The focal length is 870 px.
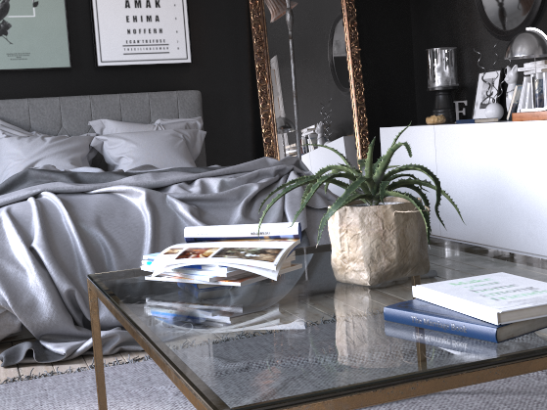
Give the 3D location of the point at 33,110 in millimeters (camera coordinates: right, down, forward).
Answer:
(-1826, -727, 6735)

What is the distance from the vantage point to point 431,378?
4.46ft

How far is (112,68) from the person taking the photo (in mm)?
7068

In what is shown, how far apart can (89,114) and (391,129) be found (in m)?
2.42

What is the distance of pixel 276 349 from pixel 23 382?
7.53ft

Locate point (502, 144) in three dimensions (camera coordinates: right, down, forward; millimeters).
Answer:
(1502, -398, 5605)

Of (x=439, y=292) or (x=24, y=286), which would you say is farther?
(x=24, y=286)

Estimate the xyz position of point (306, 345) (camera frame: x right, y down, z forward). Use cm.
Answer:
(6, 25, 157)

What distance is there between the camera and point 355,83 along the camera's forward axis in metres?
7.64

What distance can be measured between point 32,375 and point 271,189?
169cm

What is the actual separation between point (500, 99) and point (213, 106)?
238cm

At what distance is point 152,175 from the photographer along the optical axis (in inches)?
195

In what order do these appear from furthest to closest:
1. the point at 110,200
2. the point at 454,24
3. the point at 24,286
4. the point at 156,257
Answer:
the point at 454,24
the point at 110,200
the point at 24,286
the point at 156,257

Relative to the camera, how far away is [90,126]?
6.87 m

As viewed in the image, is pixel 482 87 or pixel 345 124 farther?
pixel 345 124

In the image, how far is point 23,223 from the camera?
435 centimetres

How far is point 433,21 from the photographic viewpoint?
24.7 ft

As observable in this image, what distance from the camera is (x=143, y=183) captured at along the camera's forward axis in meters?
4.77

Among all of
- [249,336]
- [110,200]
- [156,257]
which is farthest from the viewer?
[110,200]

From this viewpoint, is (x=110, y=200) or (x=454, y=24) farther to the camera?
(x=454, y=24)

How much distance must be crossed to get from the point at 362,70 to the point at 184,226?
3.74m

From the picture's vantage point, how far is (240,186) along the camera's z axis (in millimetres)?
4687

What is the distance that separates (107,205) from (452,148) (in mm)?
2760
